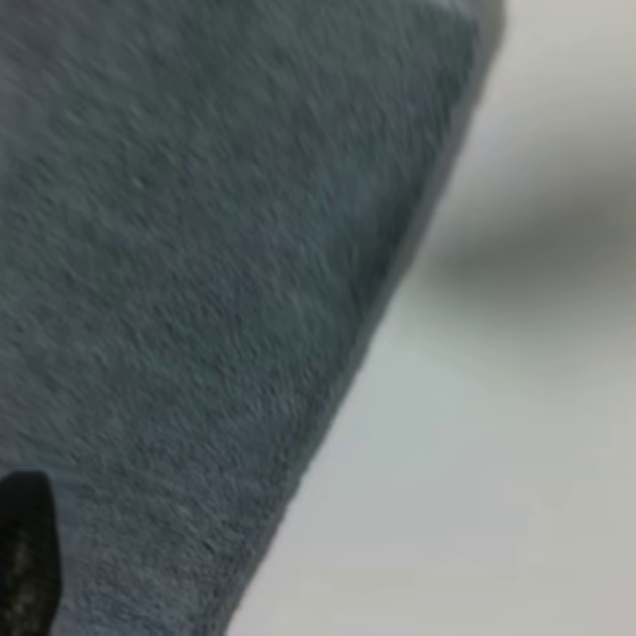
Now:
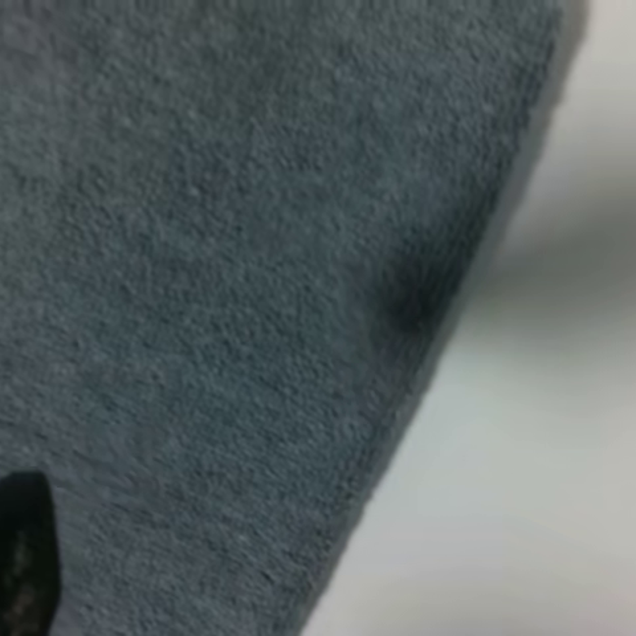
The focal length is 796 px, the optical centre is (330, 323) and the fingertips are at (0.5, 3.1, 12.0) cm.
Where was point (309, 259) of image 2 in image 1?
[247, 245]
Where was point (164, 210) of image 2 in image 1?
[107, 199]
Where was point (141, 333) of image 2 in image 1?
[83, 316]
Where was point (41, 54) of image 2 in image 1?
out of view
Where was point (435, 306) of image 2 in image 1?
[364, 290]
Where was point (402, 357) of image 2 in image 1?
[334, 337]
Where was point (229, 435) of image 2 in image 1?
[170, 412]
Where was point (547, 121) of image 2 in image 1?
[468, 120]
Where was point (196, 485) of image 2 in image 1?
[138, 461]
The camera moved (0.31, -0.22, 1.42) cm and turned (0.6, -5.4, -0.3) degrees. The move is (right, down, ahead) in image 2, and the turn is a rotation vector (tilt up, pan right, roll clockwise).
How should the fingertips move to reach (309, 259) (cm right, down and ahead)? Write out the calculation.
In image 1: (247, 245)
Lens distortion: small
With the camera's turn undone = (247, 245) rotated by (-0.6, 5.4, 0.3) degrees = (323, 254)
Disparity in x = 323 - 309 = 14 px
Pixels from centre = 323 - 330 = -7 px
Depth = (focal length * move right - pixels from centre * move ahead) / disparity = (796 * 0.31 - (-7) * 1.42) / 14 = (246.76 - (-9.94)) / 14 = 256.7 / 14 = 18.3 cm
Right of the camera = (x - centre x) * depth / focal length = (309 - 330) * 18.3 / 796 = -0.5 cm
Down from the camera = (y - centre y) * depth / focal length = (259 - 323) * 18.3 / 796 = -1.5 cm
Offset = (right, down, depth) - fingertips = (-0.5, -1.5, 18.3) - (0.5, 3.1, 12.0) = (-1.0, -4.6, 6.3) cm
Would closing now pinch that exact spot? no
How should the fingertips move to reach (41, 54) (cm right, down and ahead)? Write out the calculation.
In image 1: out of view, so can't triangulate
Depth by eye ~ 17.7 cm
Right of the camera ~ -6.3 cm
Down from the camera ~ -5.9 cm
Offset = (right, down, depth) - fingertips = (-6.3, -5.9, 17.7) - (0.5, 3.1, 12.0) = (-6.8, -9.0, 5.7) cm
Would closing now pinch that exact spot? no
